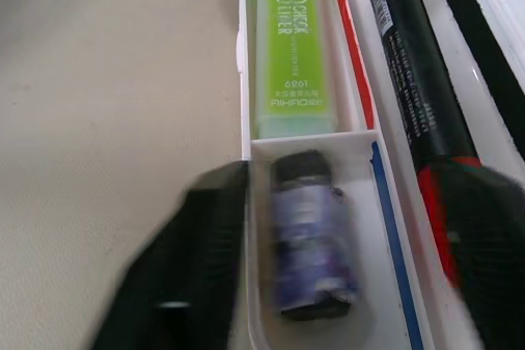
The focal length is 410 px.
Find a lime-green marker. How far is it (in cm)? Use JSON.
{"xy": [295, 104], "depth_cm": 13.0}
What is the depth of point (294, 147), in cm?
12.1
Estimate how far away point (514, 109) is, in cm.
13.8
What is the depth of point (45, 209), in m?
0.13
